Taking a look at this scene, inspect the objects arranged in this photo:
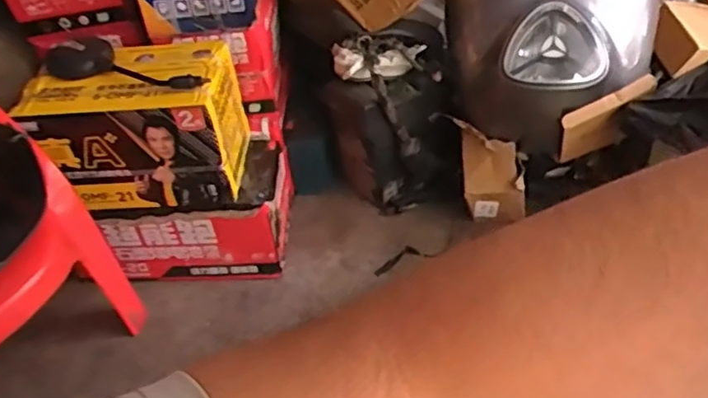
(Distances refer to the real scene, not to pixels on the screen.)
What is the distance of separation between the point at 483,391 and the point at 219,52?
3.189ft

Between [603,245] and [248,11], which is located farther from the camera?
[248,11]

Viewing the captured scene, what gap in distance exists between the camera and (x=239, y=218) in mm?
1112

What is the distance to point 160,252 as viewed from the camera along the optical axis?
1175mm

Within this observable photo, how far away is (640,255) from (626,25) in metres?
1.133

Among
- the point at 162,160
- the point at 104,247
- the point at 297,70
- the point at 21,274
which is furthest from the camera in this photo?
the point at 297,70

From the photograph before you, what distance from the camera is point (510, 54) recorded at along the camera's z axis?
110.7cm

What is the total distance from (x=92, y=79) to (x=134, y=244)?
30.9 centimetres

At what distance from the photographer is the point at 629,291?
174 mm

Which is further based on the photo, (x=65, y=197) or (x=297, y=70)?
(x=297, y=70)

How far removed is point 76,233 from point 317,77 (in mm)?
515

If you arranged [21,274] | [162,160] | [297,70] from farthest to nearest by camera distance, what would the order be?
[297,70]
[162,160]
[21,274]

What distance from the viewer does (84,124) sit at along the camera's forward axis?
3.224 feet

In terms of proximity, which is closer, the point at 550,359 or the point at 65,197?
the point at 550,359

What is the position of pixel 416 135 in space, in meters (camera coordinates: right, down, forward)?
(0.117, -0.120, 1.231)

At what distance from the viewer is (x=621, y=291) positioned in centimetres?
17.4

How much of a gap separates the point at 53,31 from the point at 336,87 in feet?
1.671

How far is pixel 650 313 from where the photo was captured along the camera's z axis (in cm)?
17.3

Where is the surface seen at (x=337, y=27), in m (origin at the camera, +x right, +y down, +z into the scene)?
(-0.029, -0.311, 1.182)

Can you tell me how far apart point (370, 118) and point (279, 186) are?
21.0 centimetres

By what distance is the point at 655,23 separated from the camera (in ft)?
3.938

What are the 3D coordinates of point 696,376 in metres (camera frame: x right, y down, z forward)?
(0.095, 0.049, 0.181)

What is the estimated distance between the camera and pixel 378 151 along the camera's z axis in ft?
4.124
